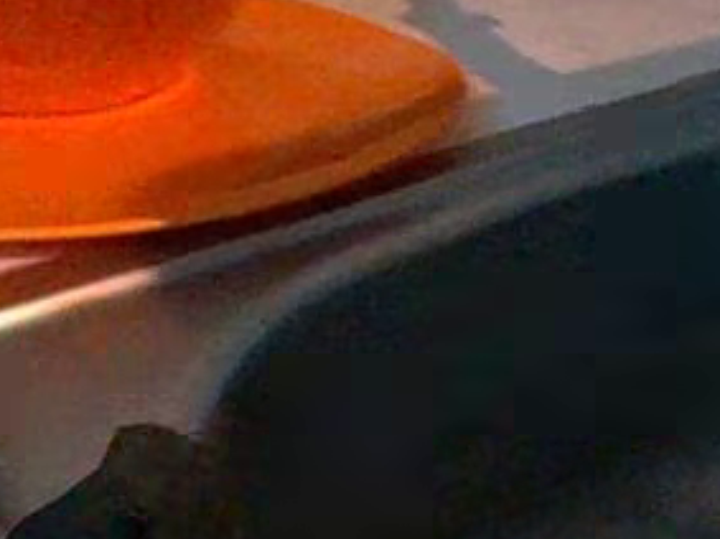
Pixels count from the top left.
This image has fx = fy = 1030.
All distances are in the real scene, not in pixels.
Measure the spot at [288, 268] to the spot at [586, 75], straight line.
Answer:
It's about 177mm.
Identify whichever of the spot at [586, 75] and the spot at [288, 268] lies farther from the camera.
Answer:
The farther one is the spot at [586, 75].
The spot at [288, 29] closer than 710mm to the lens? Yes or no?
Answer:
yes
